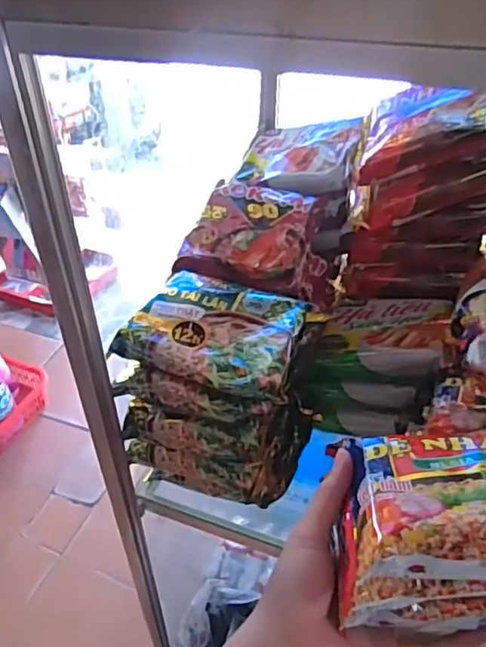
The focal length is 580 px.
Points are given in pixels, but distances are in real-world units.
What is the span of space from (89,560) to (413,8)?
1.306 m

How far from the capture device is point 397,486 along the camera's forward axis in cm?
35.2

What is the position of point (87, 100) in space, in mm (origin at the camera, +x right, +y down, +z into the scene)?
(-550, -732, 2153)

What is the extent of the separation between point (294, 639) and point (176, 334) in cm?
27.3

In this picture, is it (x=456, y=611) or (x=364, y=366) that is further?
(x=364, y=366)

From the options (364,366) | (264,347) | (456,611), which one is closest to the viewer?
(456,611)

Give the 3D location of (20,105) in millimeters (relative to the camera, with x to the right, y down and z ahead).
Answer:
(-128, -117, 348)

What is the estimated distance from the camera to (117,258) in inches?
102.16

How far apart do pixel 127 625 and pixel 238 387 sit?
93.7cm

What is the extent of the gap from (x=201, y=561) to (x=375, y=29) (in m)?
0.984

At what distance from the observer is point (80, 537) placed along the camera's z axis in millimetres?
1341

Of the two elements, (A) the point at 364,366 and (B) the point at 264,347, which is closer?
(B) the point at 264,347

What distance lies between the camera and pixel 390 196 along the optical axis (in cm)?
69.1

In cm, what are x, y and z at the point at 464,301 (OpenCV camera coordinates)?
(21.6, -1.1, 61.8)

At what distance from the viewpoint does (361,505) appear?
353 mm

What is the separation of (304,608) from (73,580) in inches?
42.72

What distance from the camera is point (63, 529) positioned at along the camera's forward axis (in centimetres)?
137.1

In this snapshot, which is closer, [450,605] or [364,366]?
[450,605]

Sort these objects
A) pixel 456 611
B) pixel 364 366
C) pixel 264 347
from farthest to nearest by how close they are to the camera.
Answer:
pixel 364 366 > pixel 264 347 > pixel 456 611

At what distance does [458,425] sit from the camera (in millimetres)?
528

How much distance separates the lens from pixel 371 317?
2.377ft

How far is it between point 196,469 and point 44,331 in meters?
1.928

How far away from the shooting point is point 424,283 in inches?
29.11
